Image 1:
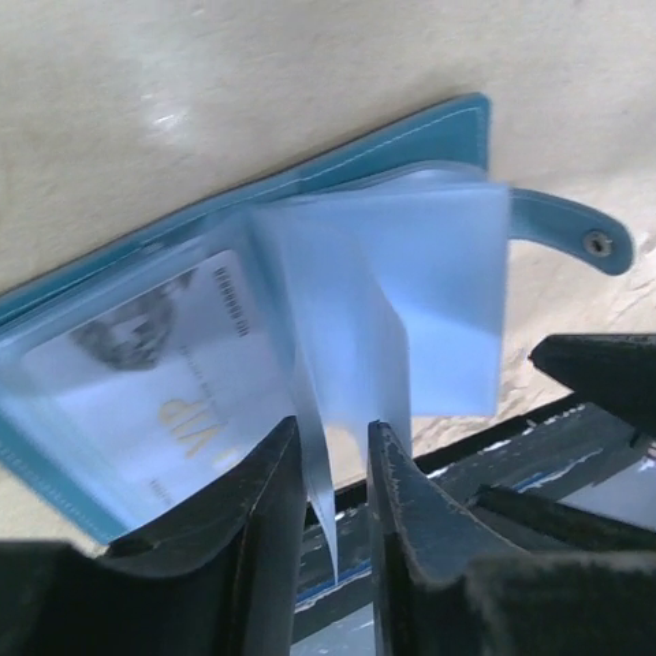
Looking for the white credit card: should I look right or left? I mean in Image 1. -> left
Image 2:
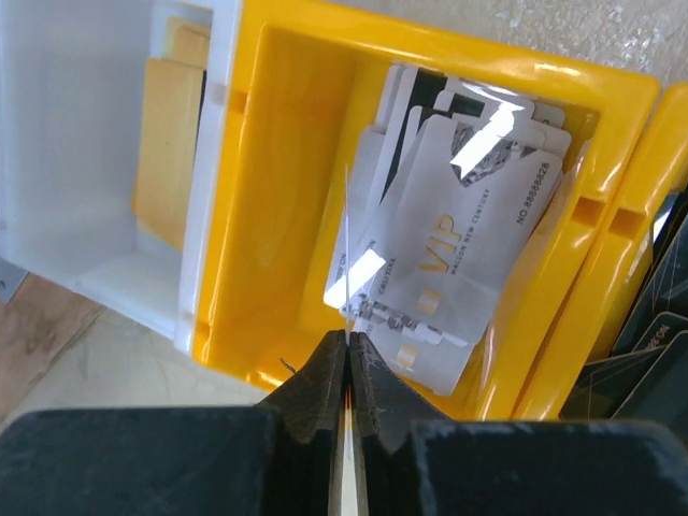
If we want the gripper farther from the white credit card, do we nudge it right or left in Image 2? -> left
